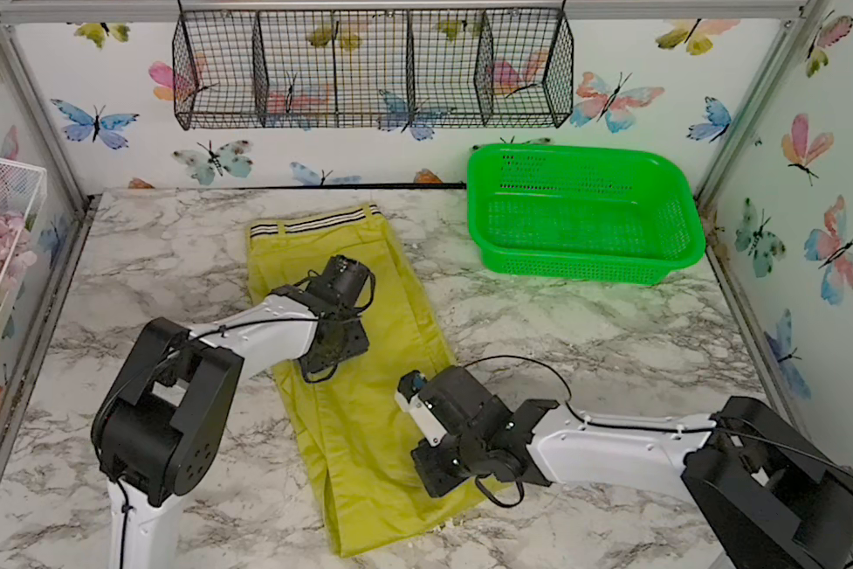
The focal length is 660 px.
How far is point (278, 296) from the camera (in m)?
0.742
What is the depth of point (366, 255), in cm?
114.7
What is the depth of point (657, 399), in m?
0.982
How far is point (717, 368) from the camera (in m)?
1.014
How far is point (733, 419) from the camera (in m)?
0.501
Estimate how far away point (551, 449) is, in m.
0.619
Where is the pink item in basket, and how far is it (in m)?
(2, 239), 0.700 m
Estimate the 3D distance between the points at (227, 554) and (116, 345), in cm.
37.9
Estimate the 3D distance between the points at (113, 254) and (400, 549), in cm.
70.1
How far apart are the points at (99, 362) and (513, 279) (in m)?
0.685
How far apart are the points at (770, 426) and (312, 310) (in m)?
0.438
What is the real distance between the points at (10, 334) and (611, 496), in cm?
94.4
